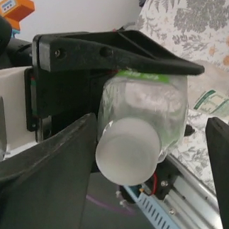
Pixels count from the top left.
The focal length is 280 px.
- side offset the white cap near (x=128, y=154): Left by 1.3 cm.
